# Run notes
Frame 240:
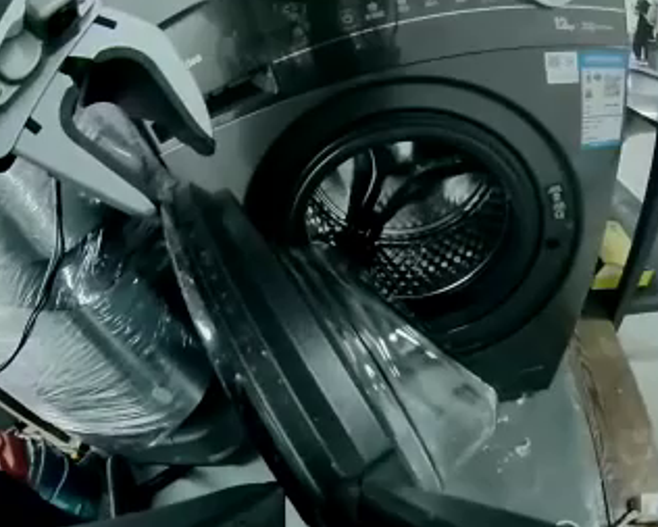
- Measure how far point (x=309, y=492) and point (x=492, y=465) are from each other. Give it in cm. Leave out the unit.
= 69.4
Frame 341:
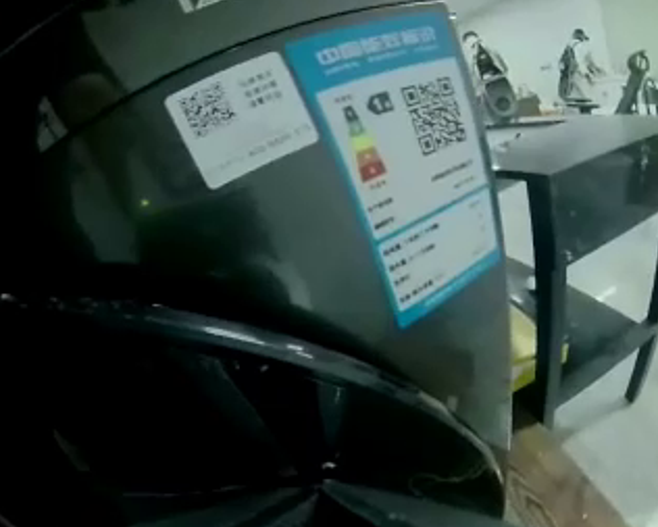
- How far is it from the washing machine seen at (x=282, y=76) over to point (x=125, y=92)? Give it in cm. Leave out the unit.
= 4.8
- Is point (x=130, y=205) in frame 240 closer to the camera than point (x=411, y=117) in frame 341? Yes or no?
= No.
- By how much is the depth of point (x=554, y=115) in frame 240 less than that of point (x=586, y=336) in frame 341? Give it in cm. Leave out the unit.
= 37.1
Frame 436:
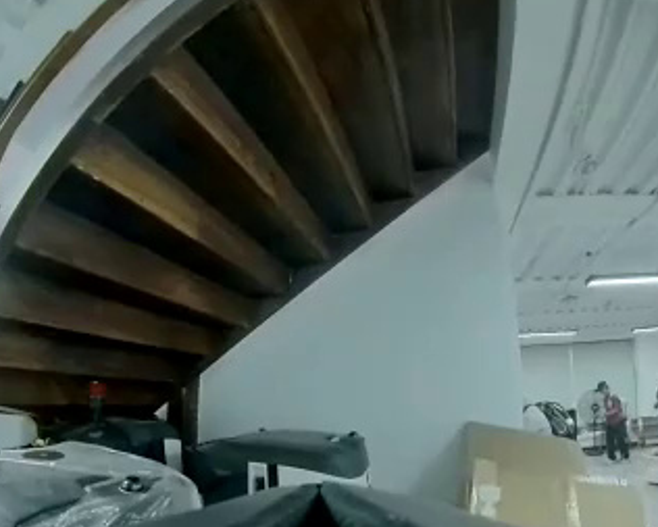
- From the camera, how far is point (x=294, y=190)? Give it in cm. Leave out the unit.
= 126.3
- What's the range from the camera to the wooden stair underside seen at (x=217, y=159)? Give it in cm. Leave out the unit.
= 89.7
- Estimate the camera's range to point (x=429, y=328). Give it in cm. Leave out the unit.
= 143.0
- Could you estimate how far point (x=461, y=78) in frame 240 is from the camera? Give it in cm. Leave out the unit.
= 30.6
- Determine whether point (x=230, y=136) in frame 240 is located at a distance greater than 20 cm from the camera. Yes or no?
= Yes.
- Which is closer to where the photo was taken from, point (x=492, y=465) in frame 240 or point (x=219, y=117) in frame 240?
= point (x=219, y=117) in frame 240
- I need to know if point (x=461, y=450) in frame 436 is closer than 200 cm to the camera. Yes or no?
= Yes.
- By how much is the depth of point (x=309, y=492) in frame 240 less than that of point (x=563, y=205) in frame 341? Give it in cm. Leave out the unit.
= 30.5
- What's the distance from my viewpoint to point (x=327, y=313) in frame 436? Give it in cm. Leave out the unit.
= 156.7
